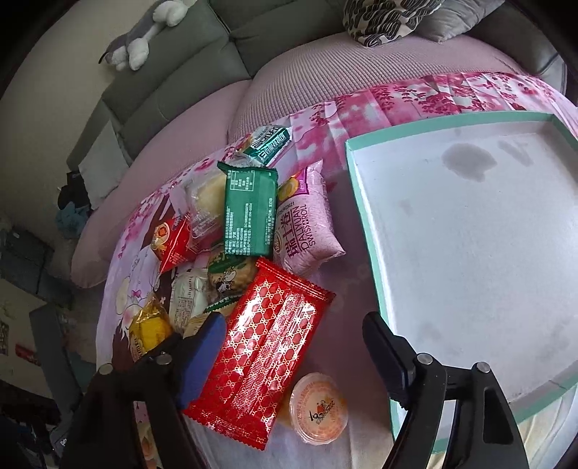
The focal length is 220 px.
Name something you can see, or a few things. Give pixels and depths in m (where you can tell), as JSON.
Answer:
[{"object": "jelly cup", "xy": [318, 407], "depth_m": 0.106}, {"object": "white tray", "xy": [365, 201]}, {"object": "red patterned packet", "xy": [263, 356], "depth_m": 0.124}]

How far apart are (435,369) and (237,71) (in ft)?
3.300

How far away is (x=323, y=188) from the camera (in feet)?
0.578

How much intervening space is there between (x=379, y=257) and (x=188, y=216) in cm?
18.2

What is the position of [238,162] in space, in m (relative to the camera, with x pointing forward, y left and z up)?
(0.244, 0.065, 0.109)

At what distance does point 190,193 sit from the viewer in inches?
7.65

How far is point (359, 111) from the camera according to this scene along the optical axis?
0.229 metres

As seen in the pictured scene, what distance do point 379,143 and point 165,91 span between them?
3.376ft

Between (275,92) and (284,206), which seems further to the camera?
(275,92)

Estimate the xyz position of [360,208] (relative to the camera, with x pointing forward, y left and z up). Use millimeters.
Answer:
(141, -45, 31)

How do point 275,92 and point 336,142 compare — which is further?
point 275,92

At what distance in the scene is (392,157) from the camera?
17.7 cm

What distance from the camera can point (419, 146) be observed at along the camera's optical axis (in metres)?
0.165

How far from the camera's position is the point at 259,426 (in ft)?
0.334

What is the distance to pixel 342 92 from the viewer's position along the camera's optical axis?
28.6 cm

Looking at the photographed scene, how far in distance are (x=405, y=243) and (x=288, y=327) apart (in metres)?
0.100

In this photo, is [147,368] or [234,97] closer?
[147,368]

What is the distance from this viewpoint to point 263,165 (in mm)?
252
